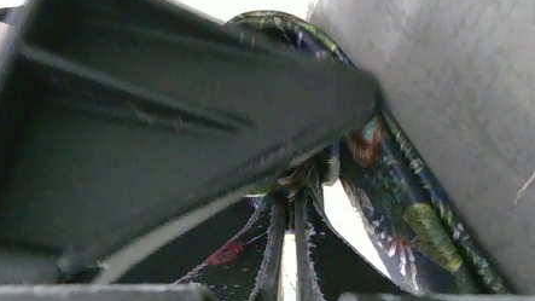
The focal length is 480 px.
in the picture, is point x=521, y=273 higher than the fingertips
no
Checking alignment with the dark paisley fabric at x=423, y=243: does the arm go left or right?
right
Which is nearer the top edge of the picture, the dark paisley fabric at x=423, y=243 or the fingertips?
the fingertips
